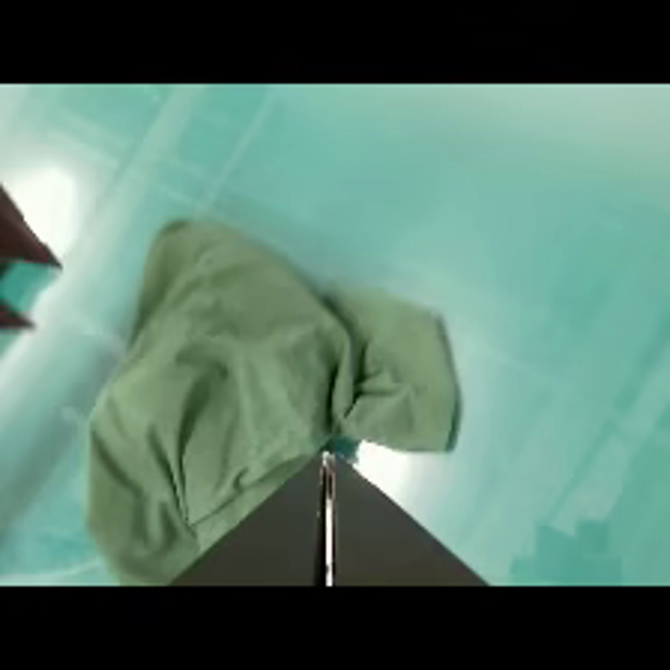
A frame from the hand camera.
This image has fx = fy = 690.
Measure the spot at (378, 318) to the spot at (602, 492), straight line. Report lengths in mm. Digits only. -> 218
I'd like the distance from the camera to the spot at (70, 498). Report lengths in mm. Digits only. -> 669
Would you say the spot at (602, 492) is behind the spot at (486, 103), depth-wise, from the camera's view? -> No
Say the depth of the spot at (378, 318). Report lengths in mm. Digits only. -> 580
